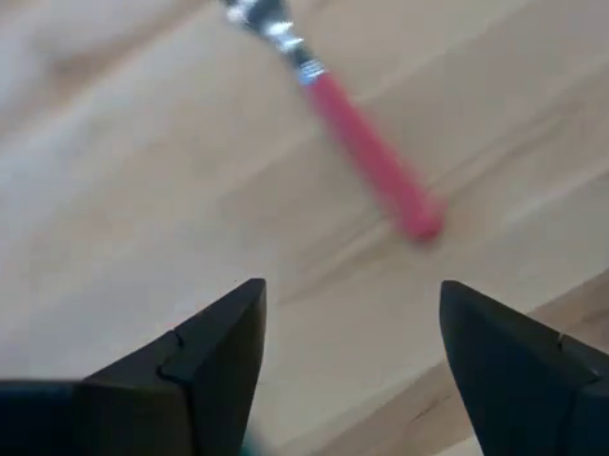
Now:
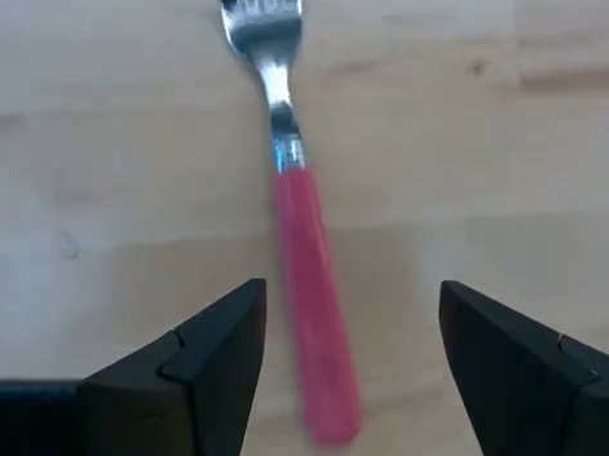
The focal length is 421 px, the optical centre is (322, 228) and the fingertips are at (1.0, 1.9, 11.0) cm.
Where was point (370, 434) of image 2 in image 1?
[456, 221]
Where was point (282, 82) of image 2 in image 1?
[286, 30]
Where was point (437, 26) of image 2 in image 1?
out of view
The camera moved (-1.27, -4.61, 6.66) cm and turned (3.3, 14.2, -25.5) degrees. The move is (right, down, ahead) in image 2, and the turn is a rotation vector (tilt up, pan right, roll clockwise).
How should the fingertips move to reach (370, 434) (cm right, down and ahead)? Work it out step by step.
In image 1: (456, 221)
Lens distortion: small
Corrected for the turn = (456, 221) rotated by (-3.3, -14.2, 25.5) degrees = (336, 278)
Disparity in y = 278 - 434 = -156 px
Pixels from centre = 278 - 228 = 50 px
Depth = (focal length * move down - pixels from centre * move ahead) / disparity = (421 * (-4.61) - 50 * 6.66) / (-156) = (-1940.81 - 333) / (-156) = -2273.81 / (-156) = 14.6 cm
Right of the camera = (x - centre x) * depth / focal length = (370 - 322) * 14.6 / 421 = 1.7 cm
Down from the camera = (y - centre y) * depth / focal length = (434 - 228) * 14.6 / 421 = 7.1 cm
From the fingertips = (right, down, depth) - fingertips = (1.7, 7.1, 14.6) - (1.0, 1.9, 11.0) = (0.7, 5.2, 3.6) cm
Would closing now pinch that exact spot? no
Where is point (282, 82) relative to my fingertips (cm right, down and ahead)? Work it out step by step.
In image 1: (286, 30)
Lens distortion: small
Corrected for the turn = (286, 30) rotated by (-3.3, -14.2, 25.5) degrees = (268, 34)
Disparity in y = 34 - 82 = -48 px
Pixels from centre = 34 - 228 = -194 px
Depth = (focal length * move down - pixels from centre * move ahead) / disparity = (421 * (-4.61) - (-194) * 6.66) / (-48) = (-1940.81 - (-1292.04)) / (-48) = -648.77 / (-48) = 13.5 cm
Right of the camera = (x - centre x) * depth / focal length = (282 - 322) * 13.5 / 421 = -1.3 cm
Down from the camera = (y - centre y) * depth / focal length = (82 - 228) * 13.5 / 421 = -4.7 cm
From the fingertips = (right, down, depth) - fingertips = (-1.3, -4.7, 13.5) - (1.0, 1.9, 11.0) = (-2.3, -6.6, 2.5) cm
Would closing now pinch that exact spot? no
